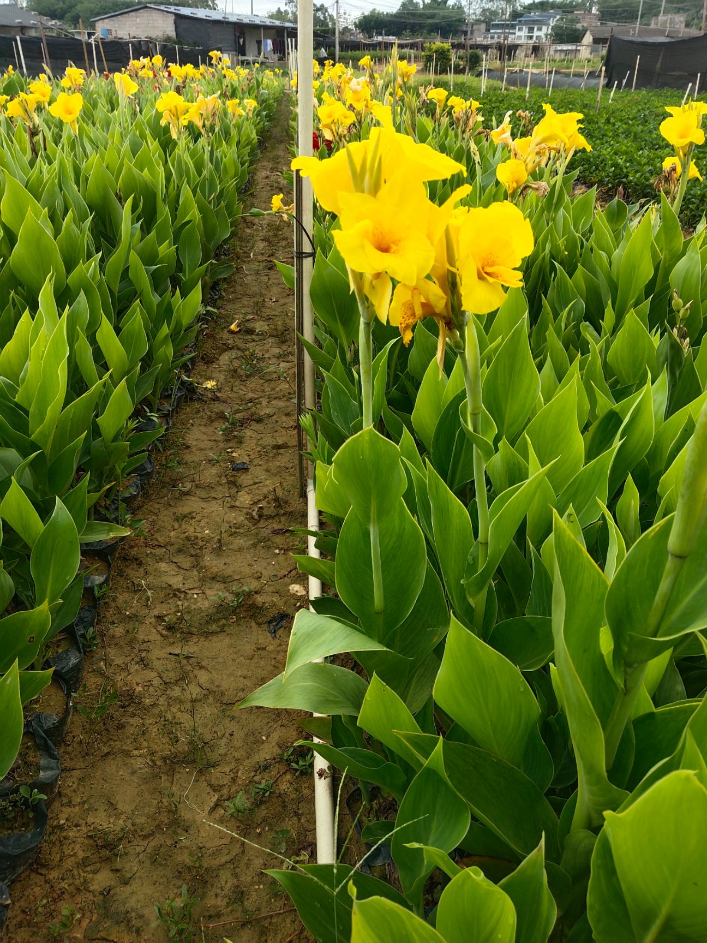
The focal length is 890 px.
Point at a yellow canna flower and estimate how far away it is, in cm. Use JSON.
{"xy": [375, 169], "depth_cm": 71.3}
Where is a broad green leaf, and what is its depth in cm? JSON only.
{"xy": [583, 672], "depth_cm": 77.0}
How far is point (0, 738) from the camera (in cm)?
96.0
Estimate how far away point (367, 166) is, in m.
0.714
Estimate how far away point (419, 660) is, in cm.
102.6
